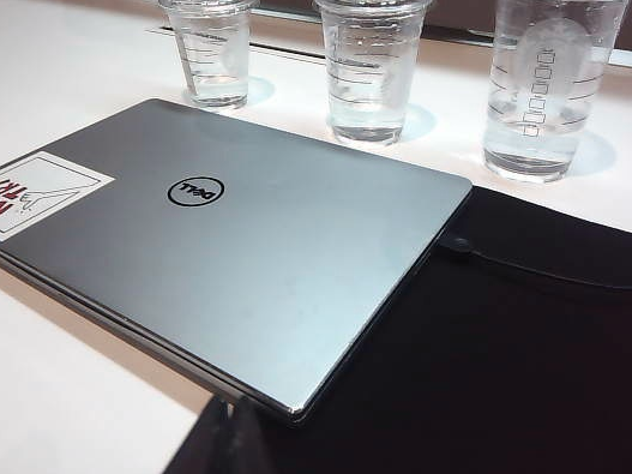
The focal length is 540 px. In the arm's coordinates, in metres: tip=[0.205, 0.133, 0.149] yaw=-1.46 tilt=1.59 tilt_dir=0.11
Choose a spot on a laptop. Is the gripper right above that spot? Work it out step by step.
Laptop: pixel (218, 233)
Where the gripper would land: below the image
Error right in the image ≈ -0.036 m
Error up in the image ≈ 0.218 m
Image right, in the arm's axes = (cos(yaw), sin(yaw)) = (cos(-1.46), sin(-1.46)) = (0.111, -0.994)
Image up, in the arm's axes = (-sin(yaw), cos(yaw)) = (0.994, 0.111)
Move = error right * image right + error up * image up = -0.036 * (0.111, -0.994) + 0.218 * (0.994, 0.111) = (0.213, 0.060) m
Target = tip + move = (0.205, 0.133) + (0.213, 0.060) = (0.418, 0.193) m
Length of the move = sqrt(0.213^2 + 0.060^2) = 0.221 m
Lined up (within 0.02 m)? 0.221 >= 0.02, so no
